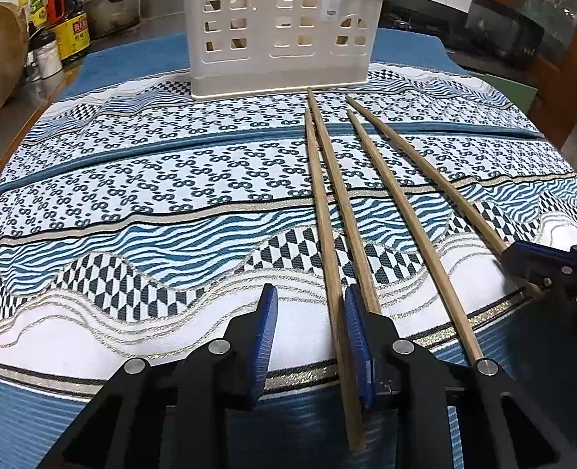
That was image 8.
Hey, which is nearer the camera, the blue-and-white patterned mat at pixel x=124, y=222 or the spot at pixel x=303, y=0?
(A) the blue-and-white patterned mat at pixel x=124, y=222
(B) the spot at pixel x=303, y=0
(A)
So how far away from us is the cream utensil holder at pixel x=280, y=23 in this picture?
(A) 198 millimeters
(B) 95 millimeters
(A)
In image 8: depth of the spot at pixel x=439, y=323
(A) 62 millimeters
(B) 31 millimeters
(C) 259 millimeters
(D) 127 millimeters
(D)
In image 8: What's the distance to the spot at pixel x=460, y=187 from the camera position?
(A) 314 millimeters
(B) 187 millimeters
(B)
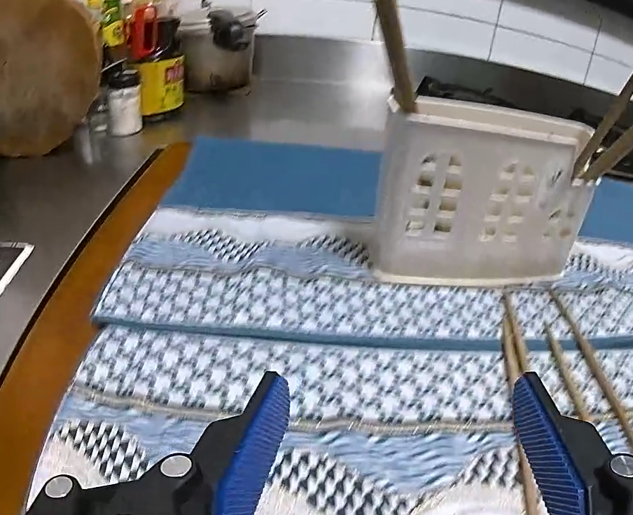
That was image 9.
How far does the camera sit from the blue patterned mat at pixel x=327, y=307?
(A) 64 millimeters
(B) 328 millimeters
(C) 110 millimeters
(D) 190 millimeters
(B)
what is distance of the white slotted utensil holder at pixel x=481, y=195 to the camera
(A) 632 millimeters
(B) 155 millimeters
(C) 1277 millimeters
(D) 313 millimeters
(D)
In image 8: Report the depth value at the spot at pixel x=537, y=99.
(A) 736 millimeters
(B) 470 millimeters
(A)
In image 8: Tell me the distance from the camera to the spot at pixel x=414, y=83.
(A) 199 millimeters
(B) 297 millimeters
(B)
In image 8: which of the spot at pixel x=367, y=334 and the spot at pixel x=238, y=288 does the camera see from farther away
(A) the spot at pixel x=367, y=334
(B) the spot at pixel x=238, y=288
(B)
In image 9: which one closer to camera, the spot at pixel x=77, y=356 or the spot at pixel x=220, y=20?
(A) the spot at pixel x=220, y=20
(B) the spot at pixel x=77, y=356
(B)
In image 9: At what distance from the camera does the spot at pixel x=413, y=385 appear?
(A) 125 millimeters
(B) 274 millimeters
(B)
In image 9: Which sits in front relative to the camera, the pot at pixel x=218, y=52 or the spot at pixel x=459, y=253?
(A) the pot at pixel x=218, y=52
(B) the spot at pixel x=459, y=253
(B)
